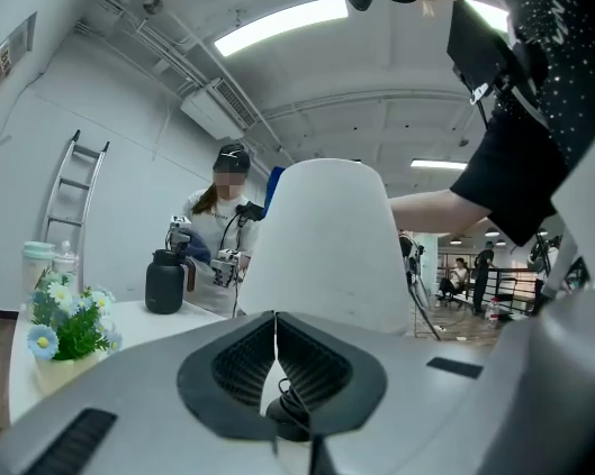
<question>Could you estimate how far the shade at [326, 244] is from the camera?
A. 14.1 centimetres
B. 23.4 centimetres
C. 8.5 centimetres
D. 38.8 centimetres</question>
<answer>A. 14.1 centimetres</answer>
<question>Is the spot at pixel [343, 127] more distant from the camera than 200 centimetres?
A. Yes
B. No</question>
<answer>A. Yes</answer>
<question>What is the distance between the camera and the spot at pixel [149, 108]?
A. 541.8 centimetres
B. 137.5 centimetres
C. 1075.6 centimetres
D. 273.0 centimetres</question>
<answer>B. 137.5 centimetres</answer>
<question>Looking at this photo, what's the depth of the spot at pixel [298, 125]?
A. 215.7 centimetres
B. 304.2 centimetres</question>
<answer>B. 304.2 centimetres</answer>
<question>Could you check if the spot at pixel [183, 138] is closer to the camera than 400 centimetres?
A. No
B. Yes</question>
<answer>B. Yes</answer>
